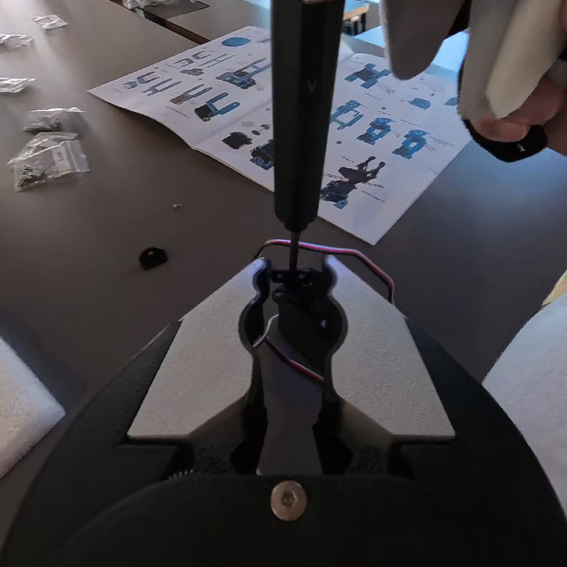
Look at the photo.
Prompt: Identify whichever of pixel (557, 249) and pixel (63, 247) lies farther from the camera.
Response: pixel (63, 247)

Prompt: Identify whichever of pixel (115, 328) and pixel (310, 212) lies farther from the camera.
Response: pixel (115, 328)

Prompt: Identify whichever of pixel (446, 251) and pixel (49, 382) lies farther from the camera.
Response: pixel (446, 251)

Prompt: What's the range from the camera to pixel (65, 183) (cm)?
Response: 28.9 centimeters

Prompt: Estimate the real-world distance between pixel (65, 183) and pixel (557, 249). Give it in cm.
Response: 40.7 centimeters

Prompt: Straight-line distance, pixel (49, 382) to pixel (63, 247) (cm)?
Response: 10.9 centimeters

